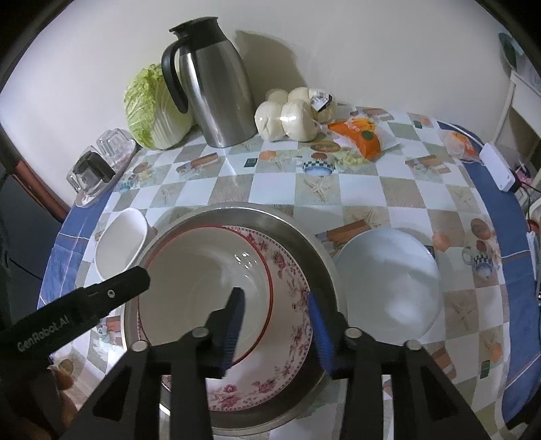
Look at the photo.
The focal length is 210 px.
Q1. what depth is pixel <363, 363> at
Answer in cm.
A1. Roughly 5.8 centimetres.

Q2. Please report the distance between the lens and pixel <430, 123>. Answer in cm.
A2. Roughly 33.7 centimetres.

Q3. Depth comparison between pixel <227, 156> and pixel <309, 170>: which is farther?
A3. Pixel <227, 156>.

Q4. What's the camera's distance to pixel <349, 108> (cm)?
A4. Roughly 39.0 centimetres.

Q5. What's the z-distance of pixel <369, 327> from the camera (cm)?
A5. Roughly 17.8 centimetres.

